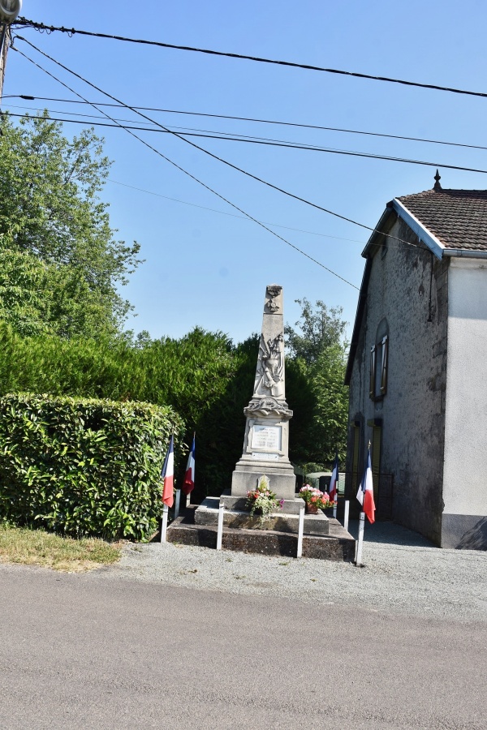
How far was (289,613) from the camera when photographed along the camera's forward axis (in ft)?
20.8

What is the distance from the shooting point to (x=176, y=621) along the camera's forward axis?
575 cm

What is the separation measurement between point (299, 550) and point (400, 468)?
6110mm

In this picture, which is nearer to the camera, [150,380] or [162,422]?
[162,422]

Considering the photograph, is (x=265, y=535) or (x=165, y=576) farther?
(x=265, y=535)

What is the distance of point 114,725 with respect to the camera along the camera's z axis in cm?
352

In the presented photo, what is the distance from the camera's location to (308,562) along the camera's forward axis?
9000 mm

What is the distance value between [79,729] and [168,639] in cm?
178

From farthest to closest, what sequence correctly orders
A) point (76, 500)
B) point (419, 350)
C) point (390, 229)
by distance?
point (390, 229), point (419, 350), point (76, 500)

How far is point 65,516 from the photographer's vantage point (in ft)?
30.1

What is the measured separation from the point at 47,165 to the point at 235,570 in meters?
23.1

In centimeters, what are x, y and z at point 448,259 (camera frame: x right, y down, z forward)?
(406, -208, 1188)

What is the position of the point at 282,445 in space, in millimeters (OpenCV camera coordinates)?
(746, 1531, 11367)

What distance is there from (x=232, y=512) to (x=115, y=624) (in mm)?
4956

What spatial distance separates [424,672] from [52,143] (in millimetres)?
28461

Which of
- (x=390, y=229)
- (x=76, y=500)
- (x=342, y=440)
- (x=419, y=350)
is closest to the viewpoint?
(x=76, y=500)

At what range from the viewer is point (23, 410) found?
947 cm

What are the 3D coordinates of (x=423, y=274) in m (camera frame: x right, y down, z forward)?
(4.15, -2.09, 13.84)

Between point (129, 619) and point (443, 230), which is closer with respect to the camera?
point (129, 619)

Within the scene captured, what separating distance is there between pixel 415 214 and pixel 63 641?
12.0m

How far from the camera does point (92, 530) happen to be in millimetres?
9227

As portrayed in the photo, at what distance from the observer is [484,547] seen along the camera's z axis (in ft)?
36.2

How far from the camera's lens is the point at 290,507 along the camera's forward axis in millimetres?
10453
